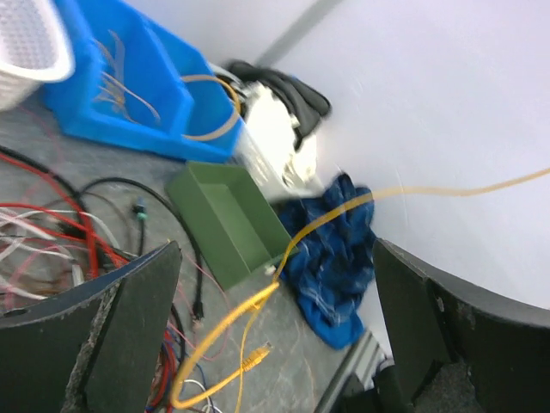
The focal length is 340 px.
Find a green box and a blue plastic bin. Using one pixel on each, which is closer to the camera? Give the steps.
Green box: at (237, 230), depth: about 62.4 cm
Blue plastic bin: at (151, 75), depth: about 53.7 cm
Compare the depths: 53.7 < 62.4
Closer to the camera: blue plastic bin
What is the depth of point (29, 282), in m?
0.294
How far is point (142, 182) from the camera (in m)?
0.496
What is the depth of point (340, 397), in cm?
55.0
